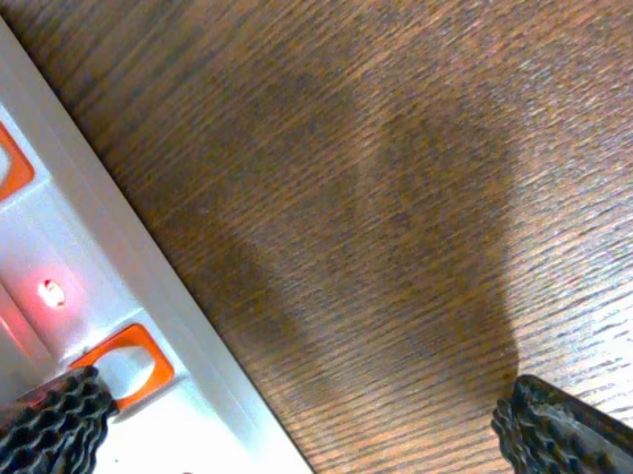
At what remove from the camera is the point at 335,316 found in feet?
0.351

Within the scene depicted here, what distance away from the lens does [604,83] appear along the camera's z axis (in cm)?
8.1

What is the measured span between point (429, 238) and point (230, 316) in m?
0.056

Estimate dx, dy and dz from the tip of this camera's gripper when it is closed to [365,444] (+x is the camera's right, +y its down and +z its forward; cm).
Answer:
(1.5, 2.1, 2.0)

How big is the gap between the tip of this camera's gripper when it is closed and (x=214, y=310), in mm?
35

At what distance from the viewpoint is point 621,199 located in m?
0.085

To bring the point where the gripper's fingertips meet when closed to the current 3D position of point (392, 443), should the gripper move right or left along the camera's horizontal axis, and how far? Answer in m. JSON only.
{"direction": "right", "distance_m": 0.022}

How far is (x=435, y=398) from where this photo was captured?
106 mm

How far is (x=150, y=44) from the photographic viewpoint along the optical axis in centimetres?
10.0

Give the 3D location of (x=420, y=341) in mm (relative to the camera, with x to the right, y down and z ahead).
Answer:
(25, 25, 103)

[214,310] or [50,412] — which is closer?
[50,412]

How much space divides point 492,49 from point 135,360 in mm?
100

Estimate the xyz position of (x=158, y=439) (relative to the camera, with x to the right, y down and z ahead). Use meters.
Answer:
(-0.037, 0.047, 0.099)

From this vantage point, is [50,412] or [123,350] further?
[123,350]

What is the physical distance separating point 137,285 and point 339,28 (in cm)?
7.2

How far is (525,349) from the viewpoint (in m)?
0.098

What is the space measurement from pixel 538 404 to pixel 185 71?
0.104 metres

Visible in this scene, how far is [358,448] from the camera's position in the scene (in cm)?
11.6

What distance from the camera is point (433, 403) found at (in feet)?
0.351

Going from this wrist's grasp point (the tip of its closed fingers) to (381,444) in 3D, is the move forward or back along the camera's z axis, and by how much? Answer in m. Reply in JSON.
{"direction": "forward", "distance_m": 0.019}

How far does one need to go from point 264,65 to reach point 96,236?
0.176 feet

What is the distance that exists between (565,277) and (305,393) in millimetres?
69

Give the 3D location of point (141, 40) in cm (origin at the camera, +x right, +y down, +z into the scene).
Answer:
(-4.2, -4.7, 10.0)

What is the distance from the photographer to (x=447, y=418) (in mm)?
107
